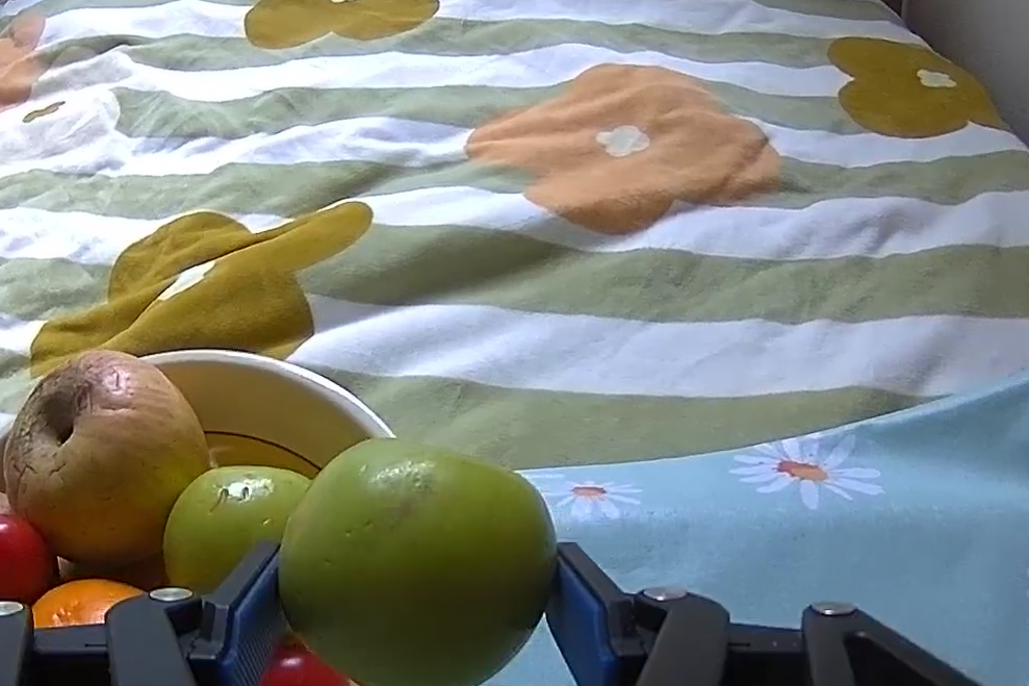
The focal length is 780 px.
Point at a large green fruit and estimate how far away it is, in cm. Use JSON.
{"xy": [414, 559], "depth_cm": 11.7}
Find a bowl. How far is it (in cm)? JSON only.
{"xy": [271, 413], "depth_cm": 27.3}
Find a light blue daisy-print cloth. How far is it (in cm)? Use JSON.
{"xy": [981, 522], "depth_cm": 22.6}
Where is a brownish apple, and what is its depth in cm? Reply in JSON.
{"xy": [102, 451], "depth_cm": 22.0}
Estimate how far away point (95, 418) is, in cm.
22.4
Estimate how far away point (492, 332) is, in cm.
55.2
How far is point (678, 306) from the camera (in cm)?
54.6
